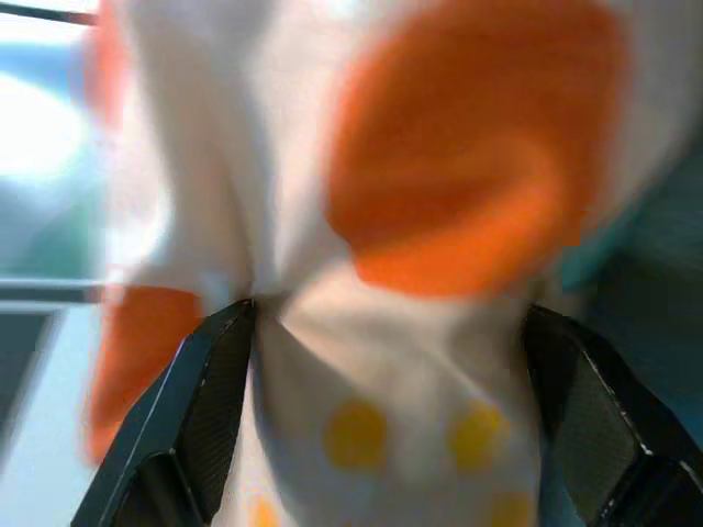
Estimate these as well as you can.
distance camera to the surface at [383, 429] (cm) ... 8.9
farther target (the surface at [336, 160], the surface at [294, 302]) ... surface at [294, 302]
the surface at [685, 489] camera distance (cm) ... 6.6
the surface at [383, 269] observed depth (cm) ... 8.3
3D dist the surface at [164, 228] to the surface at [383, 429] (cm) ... 6.1
